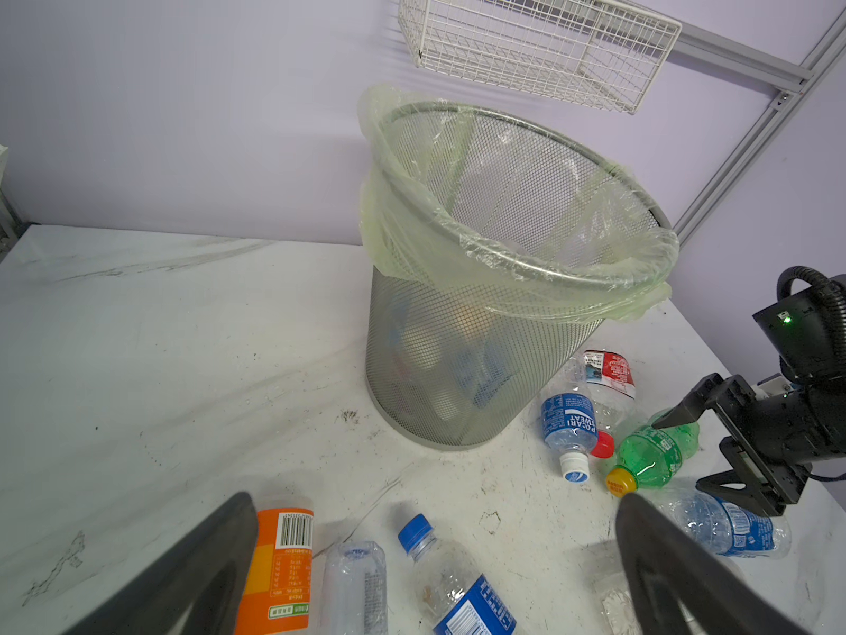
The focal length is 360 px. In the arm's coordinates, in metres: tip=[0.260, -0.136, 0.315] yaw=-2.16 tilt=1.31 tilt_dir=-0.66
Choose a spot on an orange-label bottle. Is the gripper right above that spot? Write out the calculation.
Orange-label bottle: pixel (274, 609)
Going straight down, the gripper lands: below the image
Error right in the image ≈ -0.058 m
Error up in the image ≈ 0.018 m
Image right, in the arm's axes = (cos(yaw), sin(yaw)) = (cos(-2.16), sin(-2.16)) = (-0.556, -0.831)
Image up, in the arm's axes = (-sin(yaw), cos(yaw)) = (0.831, -0.556)
Move = error right * image right + error up * image up = -0.058 * (-0.556, -0.831) + 0.018 * (0.831, -0.556) = (0.047, 0.038) m
Goal = tip + move = (0.260, -0.136) + (0.047, 0.038) = (0.307, -0.098) m
Length of the move = sqrt(0.047^2 + 0.038^2) = 0.060 m
Lined up (within 0.02 m)? 0.060 >= 0.02, so no
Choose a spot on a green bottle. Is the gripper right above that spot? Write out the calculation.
Green bottle: pixel (651, 455)
Going straight down, the gripper lands: below the image
Error right in the image ≈ 0.327 m
Error up in the image ≈ 0.175 m
Image right, in the arm's axes = (cos(yaw), sin(yaw)) = (cos(-2.16), sin(-2.16)) = (-0.556, -0.831)
Image up, in the arm's axes = (-sin(yaw), cos(yaw)) = (0.831, -0.556)
Move = error right * image right + error up * image up = 0.327 * (-0.556, -0.831) + 0.175 * (0.831, -0.556) = (-0.036, -0.369) m
Goal = tip + move = (0.260, -0.136) + (-0.036, -0.369) = (0.224, -0.505) m
Length of the move = sqrt((-0.036)^2 + (-0.369)^2) = 0.371 m
Lined up (within 0.02 m)? 0.371 >= 0.02, so no
